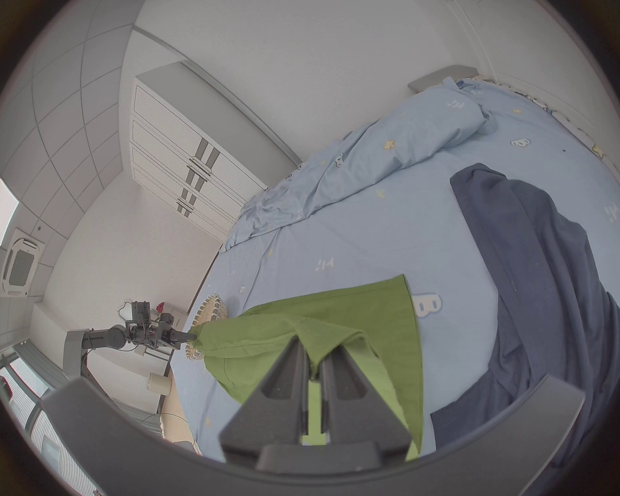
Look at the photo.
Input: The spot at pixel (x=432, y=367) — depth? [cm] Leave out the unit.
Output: 15.1
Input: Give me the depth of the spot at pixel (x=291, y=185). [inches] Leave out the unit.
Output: 29.2
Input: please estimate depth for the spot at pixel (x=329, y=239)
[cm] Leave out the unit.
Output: 43.2
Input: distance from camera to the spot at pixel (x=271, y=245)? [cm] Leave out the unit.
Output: 65.5
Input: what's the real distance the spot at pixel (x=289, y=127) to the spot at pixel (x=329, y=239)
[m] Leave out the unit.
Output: 1.364
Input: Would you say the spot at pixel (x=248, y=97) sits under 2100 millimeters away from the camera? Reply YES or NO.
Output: YES
